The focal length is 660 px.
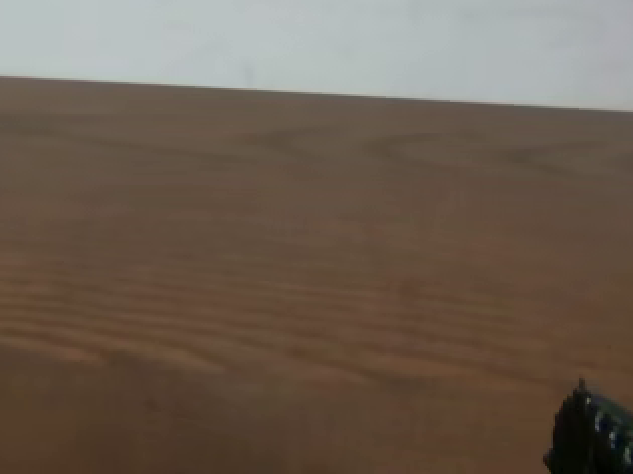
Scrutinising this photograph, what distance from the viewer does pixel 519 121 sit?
0.593 metres

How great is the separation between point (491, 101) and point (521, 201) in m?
0.175

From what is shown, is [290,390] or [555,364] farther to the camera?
[555,364]

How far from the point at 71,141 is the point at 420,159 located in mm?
278

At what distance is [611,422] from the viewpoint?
0.086 m

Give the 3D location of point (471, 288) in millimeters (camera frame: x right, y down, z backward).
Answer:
(89, 29, -393)

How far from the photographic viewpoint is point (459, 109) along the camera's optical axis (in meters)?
0.605

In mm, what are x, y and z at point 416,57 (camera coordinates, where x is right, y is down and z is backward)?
(90, -164, -592)

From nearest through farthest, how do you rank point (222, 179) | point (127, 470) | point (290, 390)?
point (127, 470), point (290, 390), point (222, 179)

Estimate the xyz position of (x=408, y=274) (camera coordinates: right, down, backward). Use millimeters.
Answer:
(54, 22, -399)

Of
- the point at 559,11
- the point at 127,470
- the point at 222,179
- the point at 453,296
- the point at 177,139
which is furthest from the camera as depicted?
the point at 559,11

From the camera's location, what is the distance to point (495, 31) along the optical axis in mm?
579

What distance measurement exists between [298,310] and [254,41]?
0.310 meters

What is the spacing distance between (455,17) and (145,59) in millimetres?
282

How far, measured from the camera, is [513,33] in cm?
58.1

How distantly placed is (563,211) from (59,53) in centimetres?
45.4

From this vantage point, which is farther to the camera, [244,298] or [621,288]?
[621,288]

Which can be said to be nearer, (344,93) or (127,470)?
(127,470)

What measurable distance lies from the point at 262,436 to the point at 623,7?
1.617 feet

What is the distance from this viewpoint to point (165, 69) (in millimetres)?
594

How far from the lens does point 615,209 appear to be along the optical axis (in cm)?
47.9

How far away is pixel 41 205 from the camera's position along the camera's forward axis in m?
0.427

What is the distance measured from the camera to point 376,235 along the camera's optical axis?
0.428m
